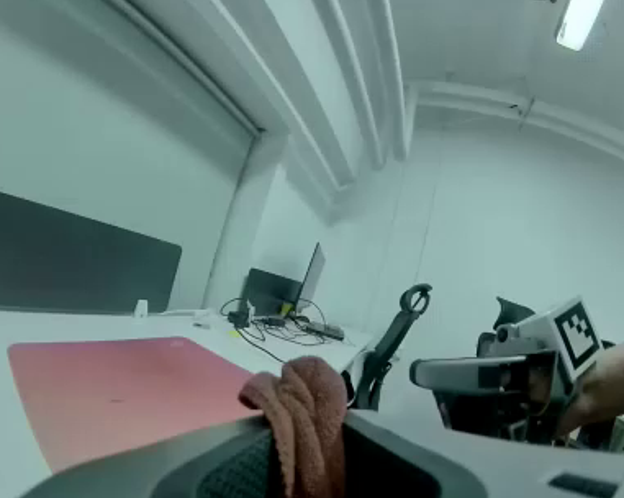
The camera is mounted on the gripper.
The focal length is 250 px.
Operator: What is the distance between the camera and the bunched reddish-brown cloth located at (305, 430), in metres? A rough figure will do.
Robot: 0.08m
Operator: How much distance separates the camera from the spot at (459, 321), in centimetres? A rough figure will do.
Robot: 173cm
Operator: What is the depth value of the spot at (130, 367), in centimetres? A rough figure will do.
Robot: 36cm
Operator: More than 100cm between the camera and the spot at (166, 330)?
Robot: no
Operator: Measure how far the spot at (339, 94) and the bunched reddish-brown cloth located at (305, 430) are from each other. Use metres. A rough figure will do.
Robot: 1.91m
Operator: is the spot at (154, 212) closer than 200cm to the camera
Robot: yes
